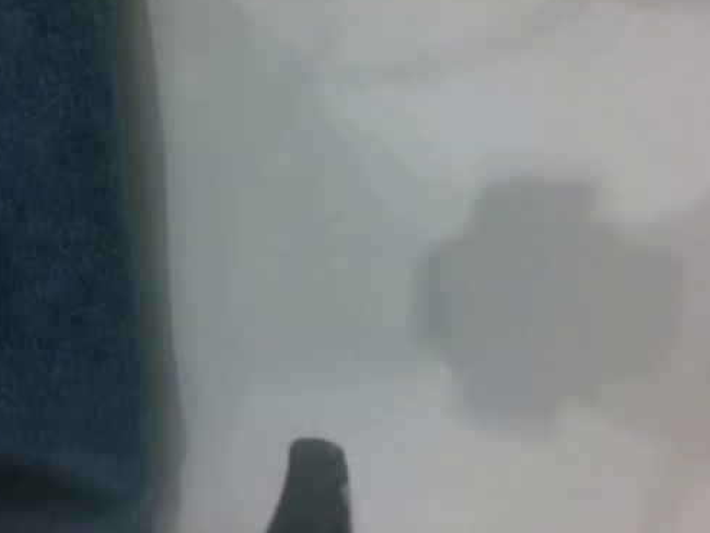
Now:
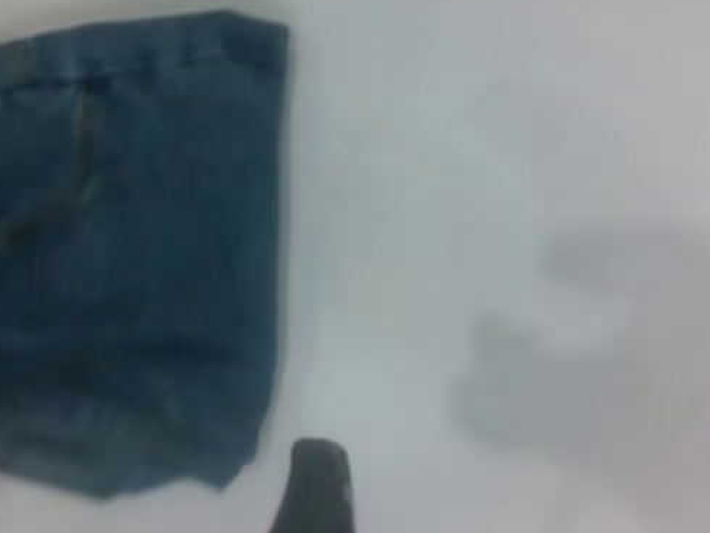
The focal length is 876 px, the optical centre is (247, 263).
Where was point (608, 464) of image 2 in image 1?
out of view
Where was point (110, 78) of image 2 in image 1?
out of view
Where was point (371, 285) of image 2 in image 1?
[363, 302]
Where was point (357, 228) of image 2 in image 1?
[328, 191]
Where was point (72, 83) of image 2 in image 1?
out of view
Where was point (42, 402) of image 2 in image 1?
out of view
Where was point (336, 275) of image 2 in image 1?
[293, 282]
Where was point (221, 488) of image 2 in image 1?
out of view
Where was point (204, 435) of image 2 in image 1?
out of view
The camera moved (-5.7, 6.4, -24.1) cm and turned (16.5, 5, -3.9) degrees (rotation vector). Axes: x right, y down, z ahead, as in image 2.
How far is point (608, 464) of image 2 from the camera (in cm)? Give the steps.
In image 1: out of view, so can't triangulate
Depth by eye ≈ 43.1 cm
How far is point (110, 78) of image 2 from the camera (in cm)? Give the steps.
In image 1: out of view, so can't triangulate
Depth by eye ≈ 46.0 cm
